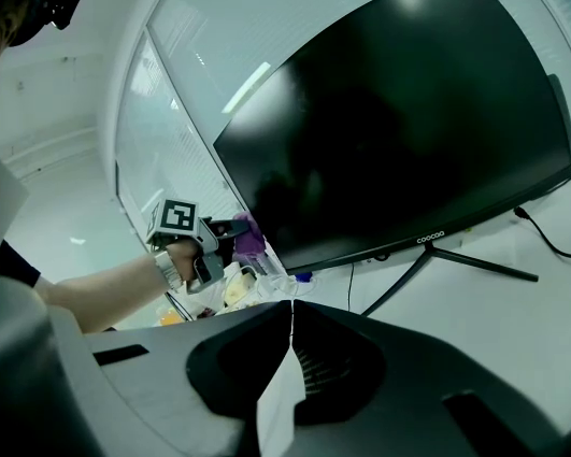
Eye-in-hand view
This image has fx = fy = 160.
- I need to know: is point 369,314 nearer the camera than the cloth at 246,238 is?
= yep
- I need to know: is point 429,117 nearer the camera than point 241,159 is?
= yep
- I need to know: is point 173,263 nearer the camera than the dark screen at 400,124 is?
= nope
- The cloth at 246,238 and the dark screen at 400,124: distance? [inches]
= 13.5
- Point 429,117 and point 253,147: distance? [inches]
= 11.1
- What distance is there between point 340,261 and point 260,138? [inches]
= 10.7
